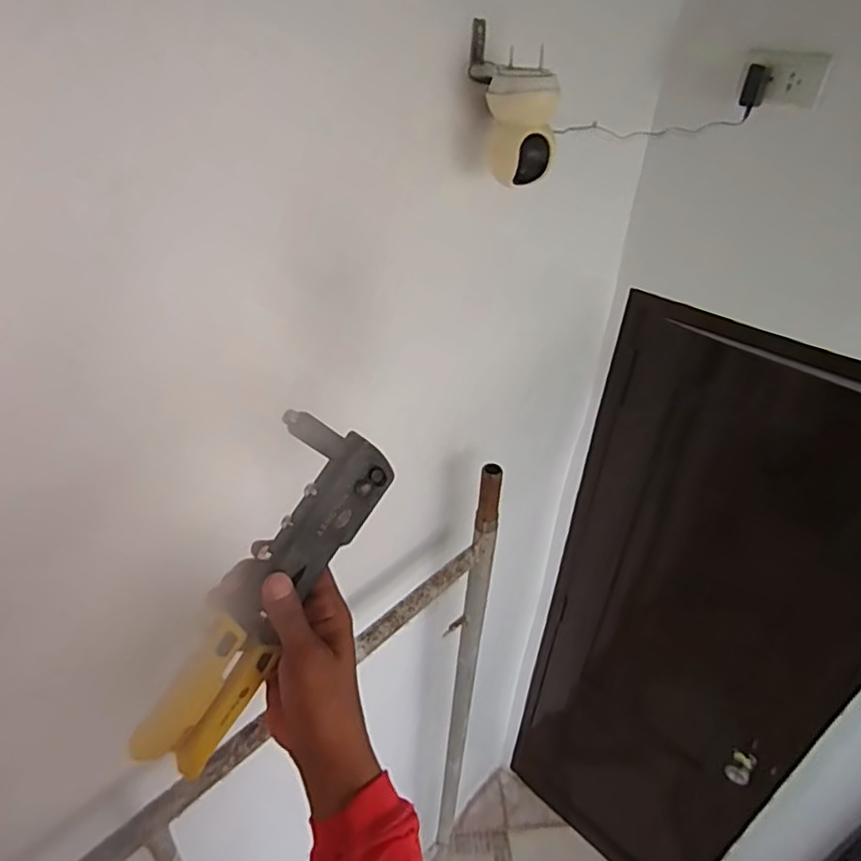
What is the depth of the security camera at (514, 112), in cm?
70.9
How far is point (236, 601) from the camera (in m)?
0.381
